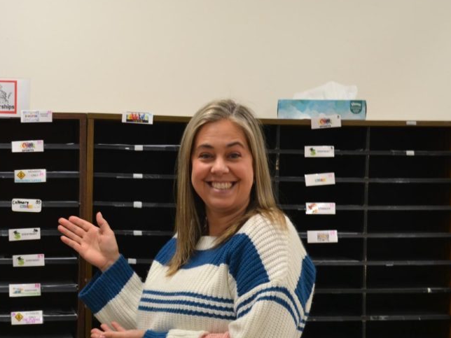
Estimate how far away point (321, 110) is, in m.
2.010
